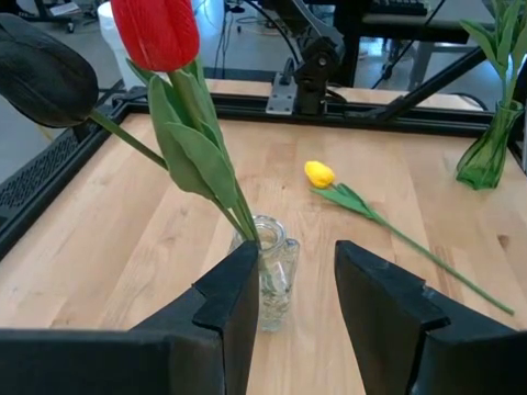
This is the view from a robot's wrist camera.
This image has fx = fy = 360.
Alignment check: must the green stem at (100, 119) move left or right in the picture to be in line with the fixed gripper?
right
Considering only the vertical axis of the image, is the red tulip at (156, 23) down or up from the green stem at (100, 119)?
up
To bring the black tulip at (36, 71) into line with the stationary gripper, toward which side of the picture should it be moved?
right
